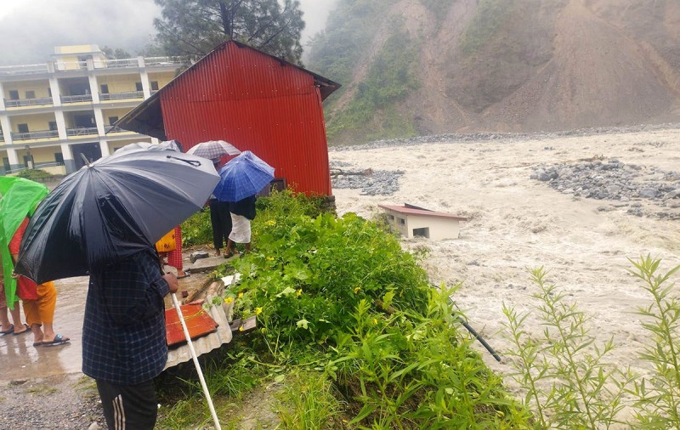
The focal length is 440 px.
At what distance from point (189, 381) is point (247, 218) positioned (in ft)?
10.6

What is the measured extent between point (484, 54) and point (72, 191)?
50.4 m

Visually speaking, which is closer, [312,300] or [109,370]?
[109,370]

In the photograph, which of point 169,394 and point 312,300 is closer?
point 169,394

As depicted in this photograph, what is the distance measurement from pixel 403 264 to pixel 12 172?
3717cm

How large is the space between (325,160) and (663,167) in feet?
45.7

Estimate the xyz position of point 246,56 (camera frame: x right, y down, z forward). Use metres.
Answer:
(-2.18, -3.69, 10.16)

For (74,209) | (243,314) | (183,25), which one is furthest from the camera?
(183,25)

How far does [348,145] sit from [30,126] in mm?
26112

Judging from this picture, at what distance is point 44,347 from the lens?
455 cm

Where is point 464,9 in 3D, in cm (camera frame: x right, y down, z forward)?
(1490, -2456, 5225)

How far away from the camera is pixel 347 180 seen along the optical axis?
70.7 ft

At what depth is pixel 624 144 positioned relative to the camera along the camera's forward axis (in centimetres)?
2252

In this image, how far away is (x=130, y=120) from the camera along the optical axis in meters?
10.2

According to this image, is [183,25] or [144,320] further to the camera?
[183,25]

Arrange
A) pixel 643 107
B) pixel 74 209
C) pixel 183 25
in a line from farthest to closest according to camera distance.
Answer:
pixel 643 107
pixel 183 25
pixel 74 209

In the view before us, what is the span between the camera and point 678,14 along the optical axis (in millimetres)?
40031

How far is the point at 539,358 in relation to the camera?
575 cm

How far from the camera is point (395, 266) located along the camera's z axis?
5.05 meters

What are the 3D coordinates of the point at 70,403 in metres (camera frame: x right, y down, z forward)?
(-2.17, 1.52, 3.52)

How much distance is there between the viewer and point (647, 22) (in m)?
41.2

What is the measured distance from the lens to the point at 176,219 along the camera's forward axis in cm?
259

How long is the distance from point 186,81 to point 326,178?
396 centimetres
